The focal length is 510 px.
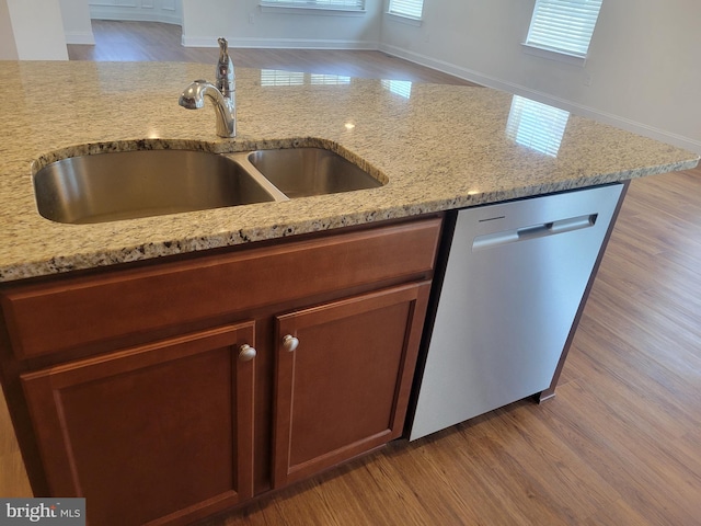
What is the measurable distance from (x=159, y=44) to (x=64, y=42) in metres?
3.35

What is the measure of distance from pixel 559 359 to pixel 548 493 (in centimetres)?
46

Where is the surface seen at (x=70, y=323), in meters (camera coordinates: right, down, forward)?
(-0.47, 0.10, 0.85)

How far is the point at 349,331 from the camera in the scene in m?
1.24

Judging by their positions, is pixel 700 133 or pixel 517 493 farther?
pixel 700 133

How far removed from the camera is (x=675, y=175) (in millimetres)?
4586

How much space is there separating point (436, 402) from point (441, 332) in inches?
11.1

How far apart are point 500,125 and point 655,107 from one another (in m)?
4.40

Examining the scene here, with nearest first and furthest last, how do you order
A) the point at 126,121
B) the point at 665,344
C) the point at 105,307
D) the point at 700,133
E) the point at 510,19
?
the point at 105,307 → the point at 126,121 → the point at 665,344 → the point at 700,133 → the point at 510,19

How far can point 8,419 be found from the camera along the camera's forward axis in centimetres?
168

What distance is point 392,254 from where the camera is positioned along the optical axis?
117cm

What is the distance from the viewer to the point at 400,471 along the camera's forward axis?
161 cm

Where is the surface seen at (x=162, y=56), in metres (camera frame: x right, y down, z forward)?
(-2.48, -2.73, 6.73)

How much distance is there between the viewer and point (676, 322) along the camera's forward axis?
8.34ft

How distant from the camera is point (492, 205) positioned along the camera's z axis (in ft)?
4.09

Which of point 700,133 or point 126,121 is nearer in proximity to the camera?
point 126,121

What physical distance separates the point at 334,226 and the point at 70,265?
1.53ft

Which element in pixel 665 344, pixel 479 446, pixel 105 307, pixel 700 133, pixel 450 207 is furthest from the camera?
pixel 700 133

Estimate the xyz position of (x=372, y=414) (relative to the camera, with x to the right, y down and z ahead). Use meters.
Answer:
(0.06, 0.43, 1.46)

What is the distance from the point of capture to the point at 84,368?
2.99 feet

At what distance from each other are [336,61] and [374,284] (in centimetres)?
712

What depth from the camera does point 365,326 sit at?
1.26m

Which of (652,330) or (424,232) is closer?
(424,232)
